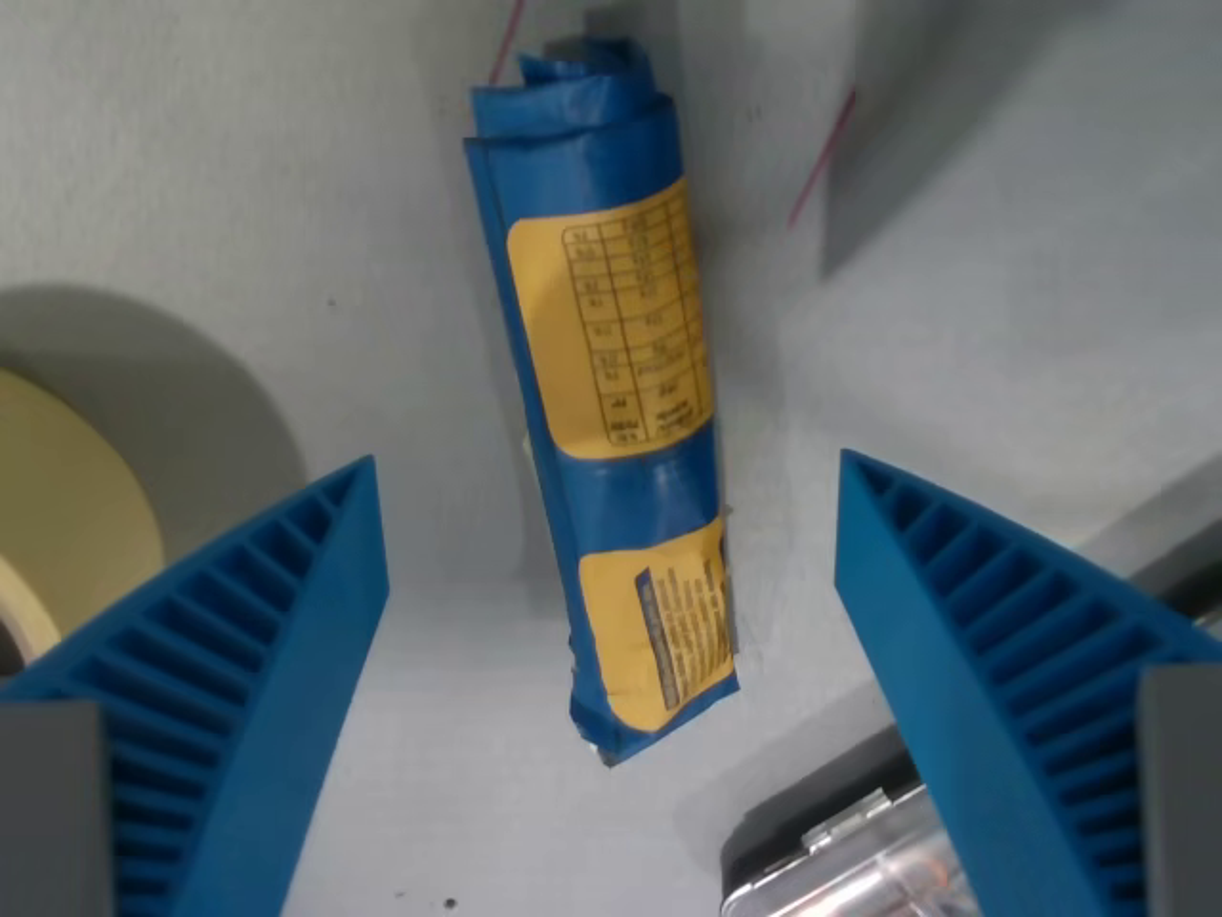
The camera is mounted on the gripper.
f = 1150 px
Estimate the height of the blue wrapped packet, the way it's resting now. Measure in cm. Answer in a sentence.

In this pose, the height of the blue wrapped packet is 3 centimeters.

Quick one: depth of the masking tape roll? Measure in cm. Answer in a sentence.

The masking tape roll has a depth from the camera of 23 centimeters.

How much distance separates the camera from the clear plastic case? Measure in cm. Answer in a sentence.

The clear plastic case lies at roughly 29 centimeters from the camera.

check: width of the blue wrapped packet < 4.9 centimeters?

Yes

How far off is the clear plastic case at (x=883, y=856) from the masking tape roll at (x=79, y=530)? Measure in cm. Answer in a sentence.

The 3D distance between the masking tape roll at (x=79, y=530) and the clear plastic case at (x=883, y=856) comes to 20 centimeters.

